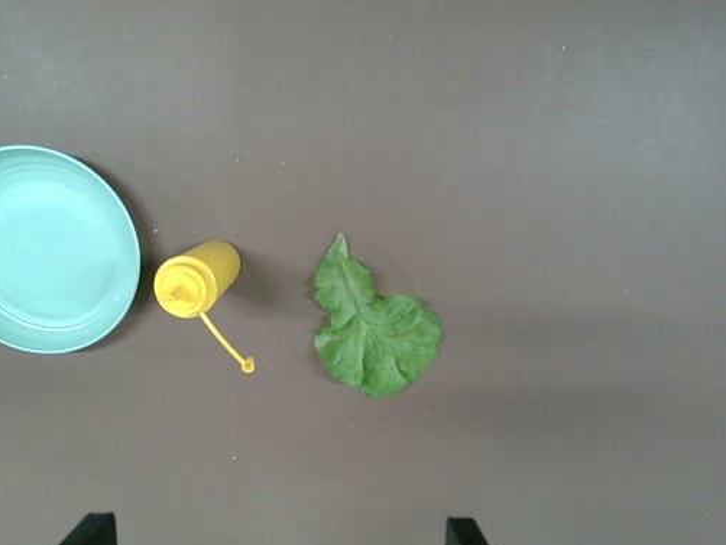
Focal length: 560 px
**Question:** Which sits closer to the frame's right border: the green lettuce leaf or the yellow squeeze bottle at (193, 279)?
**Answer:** The green lettuce leaf

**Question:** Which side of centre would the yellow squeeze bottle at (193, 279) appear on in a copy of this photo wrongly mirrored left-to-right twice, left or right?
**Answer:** Left

